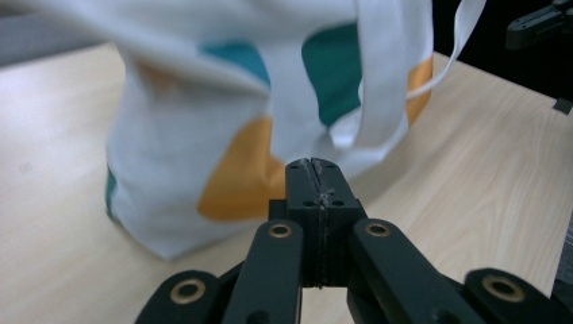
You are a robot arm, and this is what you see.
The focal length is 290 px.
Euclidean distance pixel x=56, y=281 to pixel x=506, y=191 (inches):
15.6
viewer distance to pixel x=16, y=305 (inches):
6.9
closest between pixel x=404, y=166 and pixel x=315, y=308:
pixel x=315, y=308
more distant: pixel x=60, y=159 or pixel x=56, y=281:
pixel x=60, y=159
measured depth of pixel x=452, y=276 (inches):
8.9
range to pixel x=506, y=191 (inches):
11.9
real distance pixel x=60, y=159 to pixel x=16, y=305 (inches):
4.9
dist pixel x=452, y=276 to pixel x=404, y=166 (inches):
4.6
